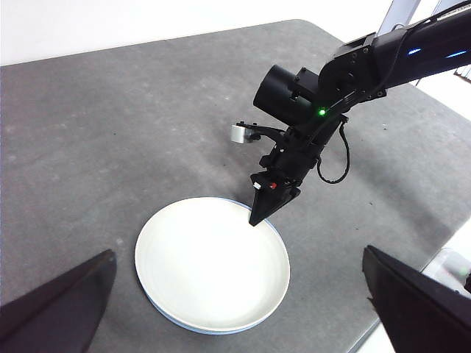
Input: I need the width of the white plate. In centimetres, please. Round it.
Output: Around 20cm
